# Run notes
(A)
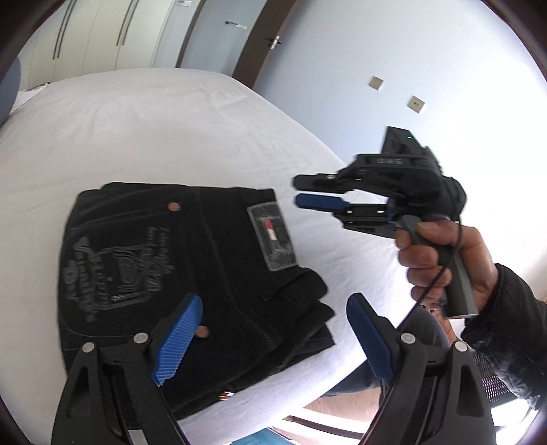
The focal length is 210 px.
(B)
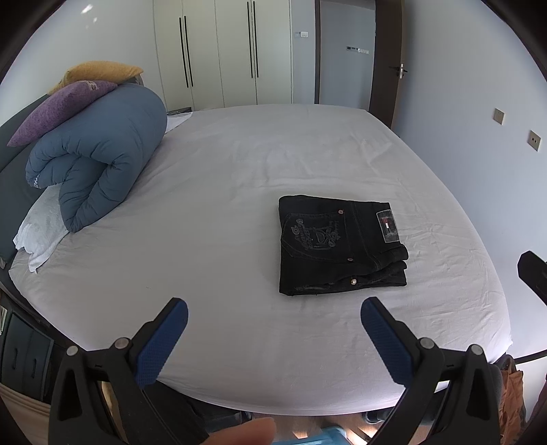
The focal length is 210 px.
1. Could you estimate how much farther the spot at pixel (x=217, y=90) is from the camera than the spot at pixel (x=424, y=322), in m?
about 2.04 m
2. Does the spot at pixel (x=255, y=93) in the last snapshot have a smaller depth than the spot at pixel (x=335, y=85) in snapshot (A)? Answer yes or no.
no
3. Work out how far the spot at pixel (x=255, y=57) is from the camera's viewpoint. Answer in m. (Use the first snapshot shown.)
about 2.07 m
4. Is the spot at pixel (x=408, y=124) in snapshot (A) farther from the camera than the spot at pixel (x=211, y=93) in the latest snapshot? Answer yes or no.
no
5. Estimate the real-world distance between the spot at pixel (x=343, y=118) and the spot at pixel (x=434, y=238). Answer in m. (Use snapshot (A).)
about 1.66 m
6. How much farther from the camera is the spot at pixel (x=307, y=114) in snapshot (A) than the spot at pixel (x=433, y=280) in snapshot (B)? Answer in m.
1.40 m
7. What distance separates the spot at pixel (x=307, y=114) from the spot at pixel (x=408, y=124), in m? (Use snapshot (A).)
about 1.01 m
